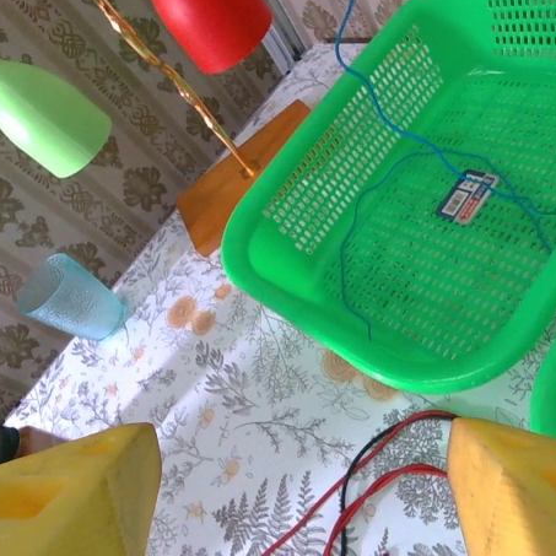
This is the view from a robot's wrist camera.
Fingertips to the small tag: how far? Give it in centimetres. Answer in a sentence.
I'd put it at 37.2 centimeters.
